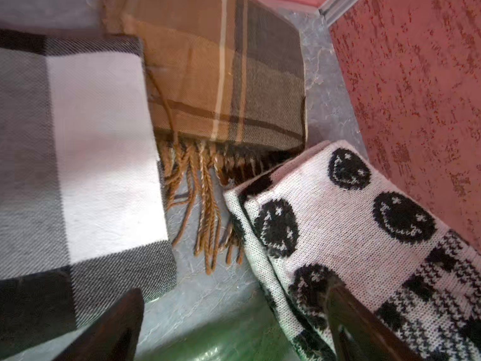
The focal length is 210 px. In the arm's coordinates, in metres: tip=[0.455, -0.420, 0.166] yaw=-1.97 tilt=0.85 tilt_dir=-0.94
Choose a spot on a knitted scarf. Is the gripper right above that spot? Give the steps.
Knitted scarf: pixel (361, 225)
Going straight down, the gripper lands at: (168, 262)
Offset right in the picture ≈ 0.197 m
Offset up in the picture ≈ 0.032 m
Picture right, in the arm's axes = (cos(yaw), sin(yaw)) = (cos(-1.97), sin(-1.97)) = (-0.389, -0.921)
Picture up, in the arm's axes = (-sin(yaw), cos(yaw)) = (0.921, -0.389)
Move = offset right × picture right + offset up × picture up = 0.197 × (-0.389, -0.921) + 0.032 × (0.921, -0.389) = (-0.047, -0.194) m
Goal = tip + move = (0.455, -0.420) + (-0.047, -0.194) = (0.408, -0.614) m
Length of the move = √((-0.047)² + (-0.194)²) = 0.200 m
Lined up (within 0.02 m)? 0.200 ≥ 0.02, so no
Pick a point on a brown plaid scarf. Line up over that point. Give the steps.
Brown plaid scarf: pixel (224, 70)
Going straight down, the gripper lands at: (168, 262)
Offset right in the picture ≈ 0.049 m
Offset up in the picture ≈ 0.207 m
Picture right, in the arm's axes = (cos(yaw), sin(yaw)) = (cos(-1.97), sin(-1.97)) = (-0.389, -0.921)
Picture up, in the arm's axes = (-sin(yaw), cos(yaw)) = (0.921, -0.389)
Move = offset right × picture right + offset up × picture up = 0.049 × (-0.389, -0.921) + 0.207 × (0.921, -0.389) = (0.172, -0.126) m
Goal = tip + move = (0.455, -0.420) + (0.172, -0.126) = (0.627, -0.546) m
Length of the move = √(0.172² + (-0.126)²) = 0.213 m
Lined up to begin with (within 0.02 m)? 0.213 ≥ 0.02, so no
